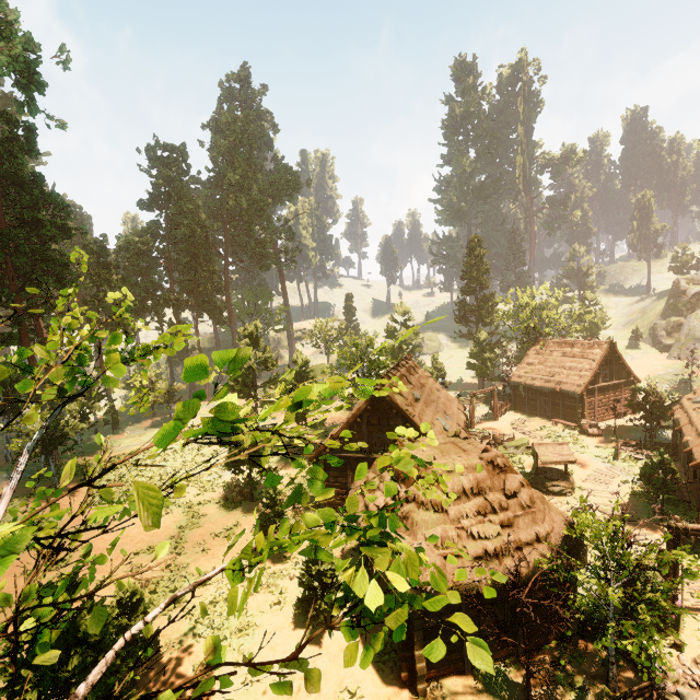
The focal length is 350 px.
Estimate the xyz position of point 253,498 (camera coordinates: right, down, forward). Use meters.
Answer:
(-6.59, 10.08, 23.81)

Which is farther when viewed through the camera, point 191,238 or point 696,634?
point 191,238

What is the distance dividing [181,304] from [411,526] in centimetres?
4781

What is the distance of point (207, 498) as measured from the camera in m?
24.4

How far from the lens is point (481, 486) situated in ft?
40.2

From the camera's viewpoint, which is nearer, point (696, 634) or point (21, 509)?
point (696, 634)

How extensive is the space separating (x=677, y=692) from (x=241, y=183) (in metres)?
57.9

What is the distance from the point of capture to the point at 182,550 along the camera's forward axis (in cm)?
1902

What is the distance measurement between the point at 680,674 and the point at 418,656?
8079 mm

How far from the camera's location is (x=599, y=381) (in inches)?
1344

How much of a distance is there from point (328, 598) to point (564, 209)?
9489 centimetres

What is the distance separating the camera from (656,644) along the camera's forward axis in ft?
27.1

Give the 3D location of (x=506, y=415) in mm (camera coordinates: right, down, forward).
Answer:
(17265, 7159, 38500)

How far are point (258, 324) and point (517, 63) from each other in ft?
297

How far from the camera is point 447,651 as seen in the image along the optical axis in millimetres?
11453

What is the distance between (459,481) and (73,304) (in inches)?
469

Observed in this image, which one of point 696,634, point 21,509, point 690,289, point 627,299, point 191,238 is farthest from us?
point 627,299

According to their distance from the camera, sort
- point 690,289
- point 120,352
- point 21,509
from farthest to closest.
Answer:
point 690,289
point 21,509
point 120,352

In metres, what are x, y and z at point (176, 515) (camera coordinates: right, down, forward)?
(-11.12, 10.63, 22.45)

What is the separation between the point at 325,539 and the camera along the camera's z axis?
5.02 m

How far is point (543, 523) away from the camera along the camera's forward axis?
1193 centimetres

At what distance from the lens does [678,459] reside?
25.4m

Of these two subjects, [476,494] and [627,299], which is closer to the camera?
[476,494]
